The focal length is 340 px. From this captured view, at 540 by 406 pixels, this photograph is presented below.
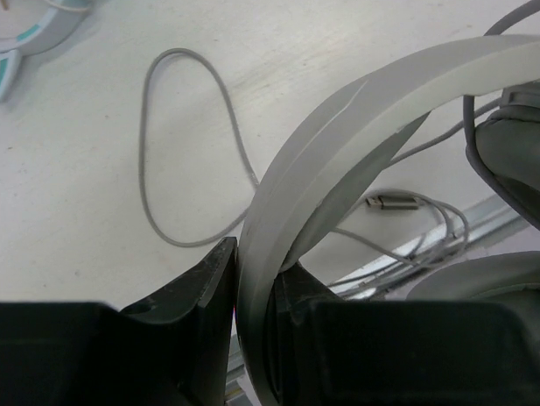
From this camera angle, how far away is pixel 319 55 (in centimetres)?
31.4

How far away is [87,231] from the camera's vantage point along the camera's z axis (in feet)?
1.079

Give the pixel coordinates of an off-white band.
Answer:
(361, 107)

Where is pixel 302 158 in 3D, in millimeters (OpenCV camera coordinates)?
(9, -13, 101)

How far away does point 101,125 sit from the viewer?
1.032 ft

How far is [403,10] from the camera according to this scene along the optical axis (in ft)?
1.019

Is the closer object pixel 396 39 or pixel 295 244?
pixel 295 244

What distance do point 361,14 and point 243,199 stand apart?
199mm

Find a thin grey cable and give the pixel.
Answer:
(142, 160)

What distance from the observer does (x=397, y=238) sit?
343 millimetres

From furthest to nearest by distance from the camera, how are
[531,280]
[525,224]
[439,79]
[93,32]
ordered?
[525,224] → [93,32] → [531,280] → [439,79]

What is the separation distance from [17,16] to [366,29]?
1.006 ft

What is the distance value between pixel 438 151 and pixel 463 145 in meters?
0.025

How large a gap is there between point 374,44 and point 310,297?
29.8 centimetres

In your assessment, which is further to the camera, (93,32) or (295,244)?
(93,32)

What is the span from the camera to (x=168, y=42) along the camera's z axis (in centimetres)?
30.6

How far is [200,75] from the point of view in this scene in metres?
0.312

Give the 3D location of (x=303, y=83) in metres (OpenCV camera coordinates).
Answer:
(0.031, -0.109, 0.317)

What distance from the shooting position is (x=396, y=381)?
0.029 metres
